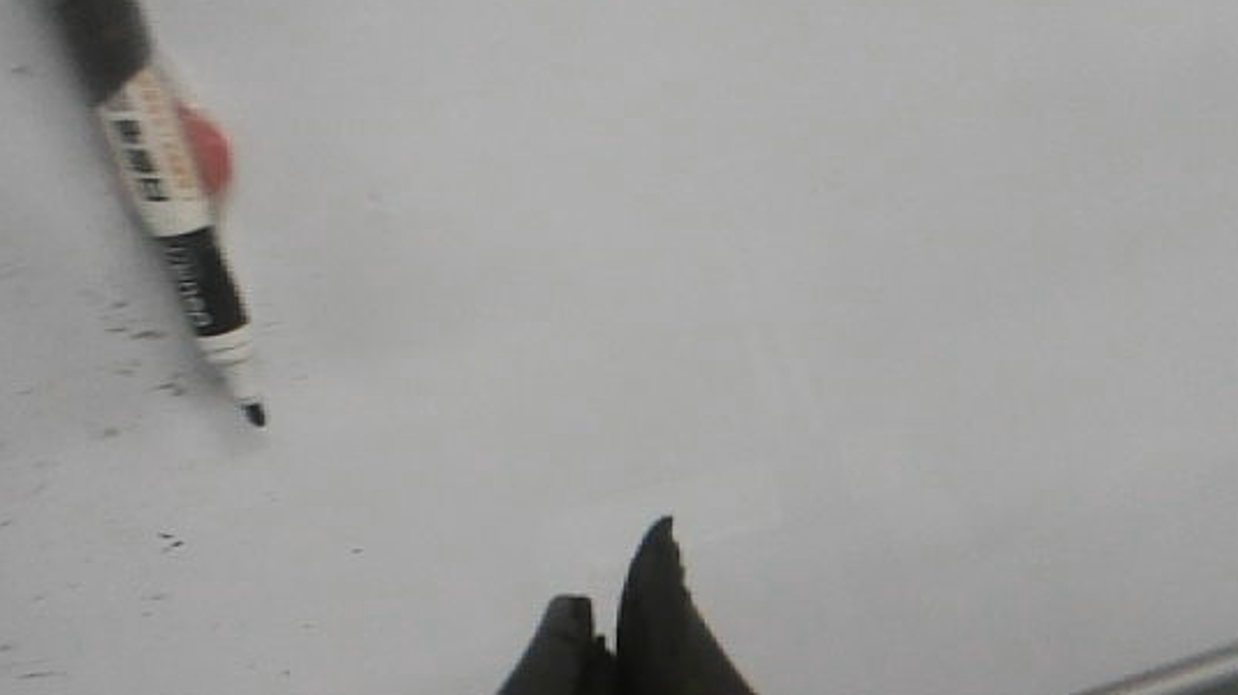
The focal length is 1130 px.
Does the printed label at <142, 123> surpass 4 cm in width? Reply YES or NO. NO
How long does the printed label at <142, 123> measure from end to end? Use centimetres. 3.7 cm
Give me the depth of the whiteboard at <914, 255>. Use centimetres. 36.7 cm
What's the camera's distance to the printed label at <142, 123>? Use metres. 0.272 m
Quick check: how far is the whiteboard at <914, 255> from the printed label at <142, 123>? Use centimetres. 22.9 cm
